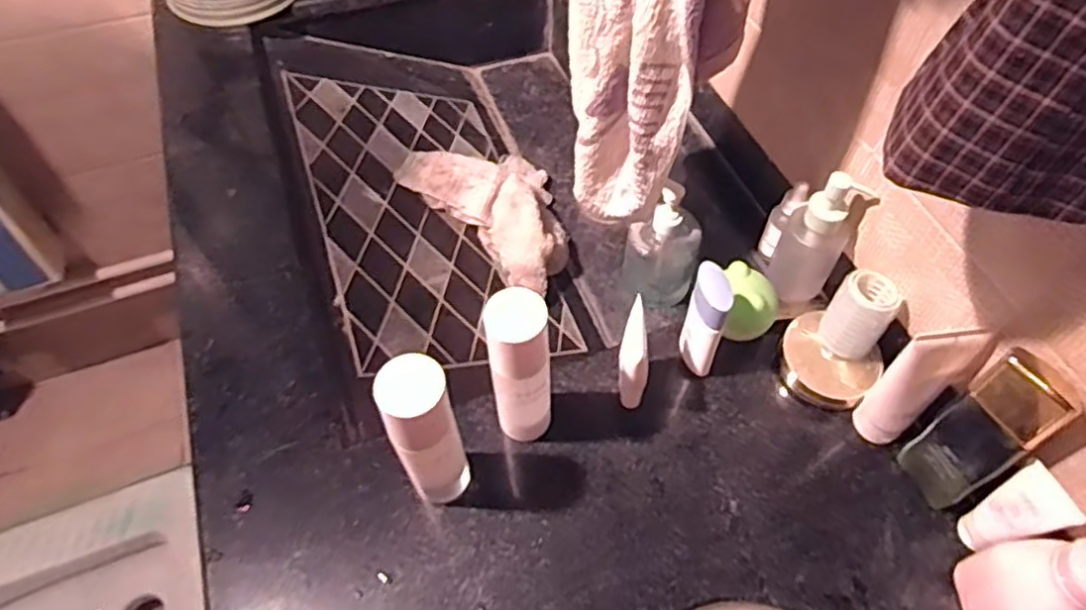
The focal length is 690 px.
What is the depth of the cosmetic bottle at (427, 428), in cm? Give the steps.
Edges: (401, 354), (440, 504)
Real size ~ 10.5 cm
Apparent size = sqrt((440 - 401)**2 + (504 - 354)**2) = 155 px
Distance from the camera = focal length * real size / apparent size = 690 * 10.5 / 155 = 46.7 cm
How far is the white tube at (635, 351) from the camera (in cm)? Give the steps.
Edges: (636, 294), (636, 408)
Real size ~ 9.1 cm
Apparent size = 408 - 294 = 114 px
Distance from the camera = focal length * real size / apparent size = 690 * 9.1 / 114 = 55.1 cm
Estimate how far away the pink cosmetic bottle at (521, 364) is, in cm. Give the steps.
Edges: (512, 286), (521, 442)
Real size ~ 11.2 cm
Apparent size = sqrt((521 - 512)**2 + (442 - 286)**2) = 156 px
Distance from the camera = focal length * real size / apparent size = 690 * 11.2 / 156 = 49.5 cm
